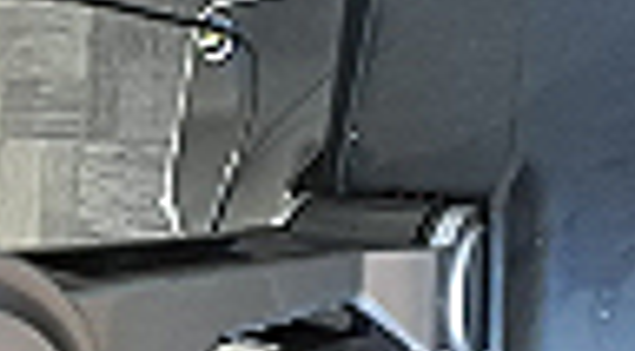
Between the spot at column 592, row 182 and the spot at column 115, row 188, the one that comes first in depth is the spot at column 592, row 182.
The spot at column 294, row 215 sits twenty-one inches from the camera.
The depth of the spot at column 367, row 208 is nineteen inches.
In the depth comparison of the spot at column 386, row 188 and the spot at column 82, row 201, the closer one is the spot at column 386, row 188.
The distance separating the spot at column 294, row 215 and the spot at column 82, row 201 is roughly thirty-six inches.
